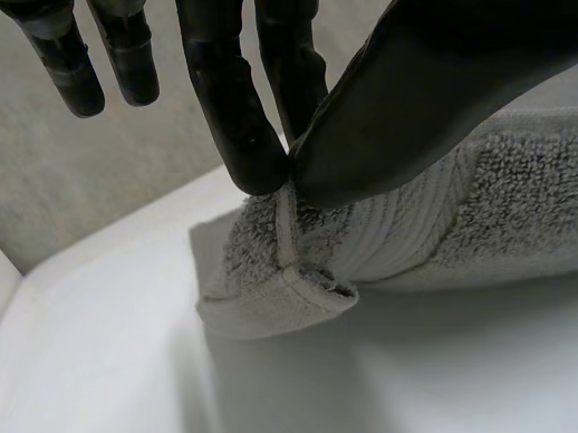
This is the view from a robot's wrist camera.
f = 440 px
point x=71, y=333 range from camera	16.4 inches
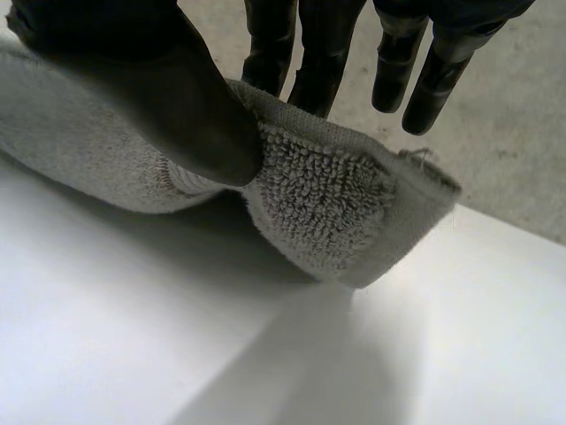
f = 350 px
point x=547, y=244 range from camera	21.9 inches
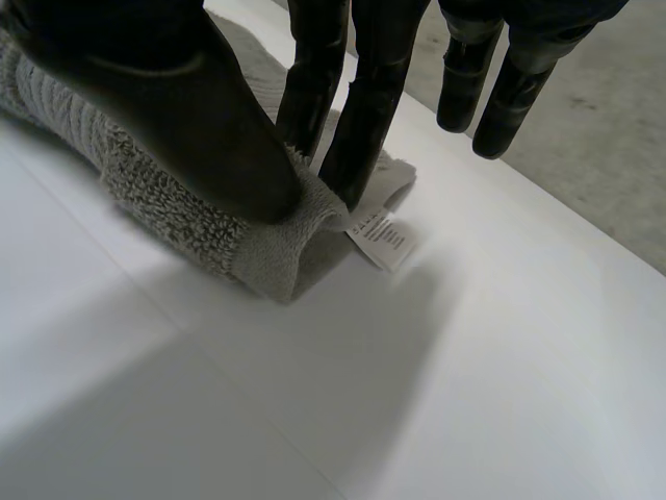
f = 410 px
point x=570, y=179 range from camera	20.9 inches
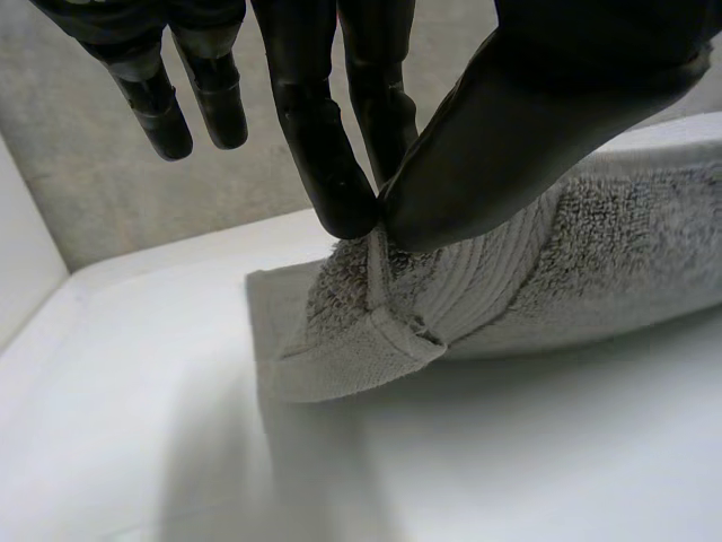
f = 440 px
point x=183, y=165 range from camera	26.2 inches
